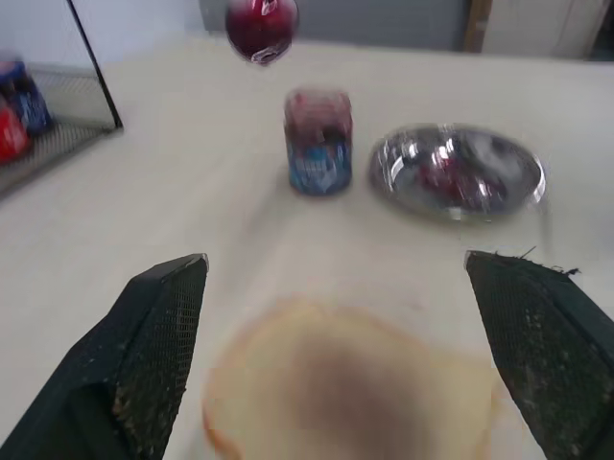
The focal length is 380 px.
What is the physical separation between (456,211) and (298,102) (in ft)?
0.506

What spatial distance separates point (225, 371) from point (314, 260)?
10.5 cm

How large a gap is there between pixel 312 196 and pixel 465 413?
0.211m

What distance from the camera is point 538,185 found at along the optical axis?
0.295m

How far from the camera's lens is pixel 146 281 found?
0.078m

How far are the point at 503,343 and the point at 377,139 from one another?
0.350 meters

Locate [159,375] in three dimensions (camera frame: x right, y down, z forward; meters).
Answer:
(-0.027, 0.027, 0.070)

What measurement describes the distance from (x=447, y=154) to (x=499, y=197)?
0.070 metres

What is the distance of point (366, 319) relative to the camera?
225mm

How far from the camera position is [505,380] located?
0.084m

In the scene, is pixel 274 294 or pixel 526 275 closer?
pixel 526 275

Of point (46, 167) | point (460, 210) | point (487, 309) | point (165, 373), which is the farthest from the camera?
point (46, 167)

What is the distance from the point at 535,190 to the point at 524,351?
0.855 ft

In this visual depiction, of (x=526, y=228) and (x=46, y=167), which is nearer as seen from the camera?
(x=526, y=228)

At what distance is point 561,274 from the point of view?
7.7cm

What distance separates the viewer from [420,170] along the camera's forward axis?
1.159 feet

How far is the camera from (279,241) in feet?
0.978

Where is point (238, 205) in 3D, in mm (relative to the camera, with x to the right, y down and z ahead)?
(-60, -24, 336)

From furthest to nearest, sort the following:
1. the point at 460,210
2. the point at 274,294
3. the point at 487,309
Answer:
the point at 460,210 > the point at 274,294 > the point at 487,309

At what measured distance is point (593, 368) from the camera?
6.0 centimetres

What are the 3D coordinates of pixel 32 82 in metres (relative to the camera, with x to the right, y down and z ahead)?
(-0.313, -0.171, 0.426)

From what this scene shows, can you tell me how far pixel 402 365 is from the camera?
20.1cm

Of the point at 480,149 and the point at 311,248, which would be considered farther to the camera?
the point at 480,149
